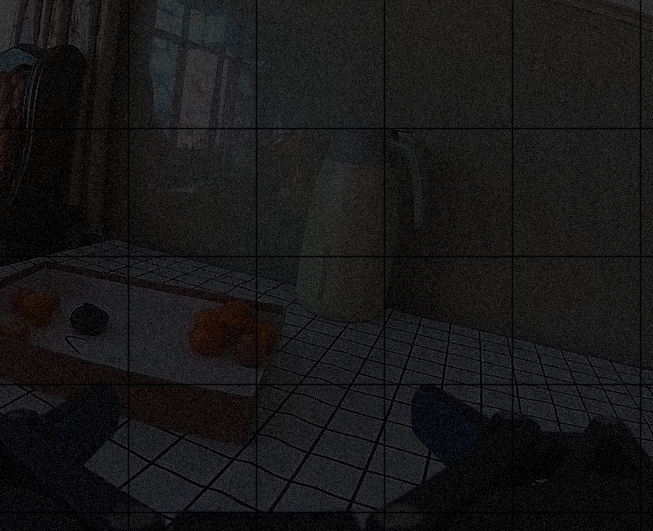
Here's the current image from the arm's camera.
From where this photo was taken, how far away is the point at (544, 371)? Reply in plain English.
From the lens, the point at (544, 371) is about 57.3 centimeters away.

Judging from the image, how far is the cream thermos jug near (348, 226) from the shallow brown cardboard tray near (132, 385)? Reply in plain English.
The real-world distance between the cream thermos jug near (348, 226) and the shallow brown cardboard tray near (132, 385) is approximately 36.8 centimeters.

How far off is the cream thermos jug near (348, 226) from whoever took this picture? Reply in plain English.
The cream thermos jug near (348, 226) sits 61.3 centimeters from the camera.

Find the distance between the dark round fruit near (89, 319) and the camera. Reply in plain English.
Relative to the camera, the dark round fruit near (89, 319) sits at a depth of 45.1 centimeters.

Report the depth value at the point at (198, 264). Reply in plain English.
The distance between the lens and the point at (198, 264) is 80.0 centimeters.

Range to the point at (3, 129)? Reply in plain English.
Relative to the camera, the point at (3, 129) sits at a depth of 71.9 centimeters.

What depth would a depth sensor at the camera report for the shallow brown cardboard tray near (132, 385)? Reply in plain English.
The estimated depth of the shallow brown cardboard tray near (132, 385) from the camera is 32.8 centimeters.

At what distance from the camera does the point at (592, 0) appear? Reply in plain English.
The depth of the point at (592, 0) is 56.6 centimeters.

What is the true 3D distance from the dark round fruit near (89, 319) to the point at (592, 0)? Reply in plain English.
The distance of the dark round fruit near (89, 319) from the point at (592, 0) is about 87.8 centimeters.

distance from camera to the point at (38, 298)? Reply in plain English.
The image puts the point at (38, 298) at a depth of 44.4 centimeters.

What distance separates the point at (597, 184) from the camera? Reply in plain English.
The point at (597, 184) lies at roughly 62.8 centimeters from the camera.

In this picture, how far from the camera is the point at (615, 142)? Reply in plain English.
The z-distance from the camera to the point at (615, 142) is 60.5 centimeters.

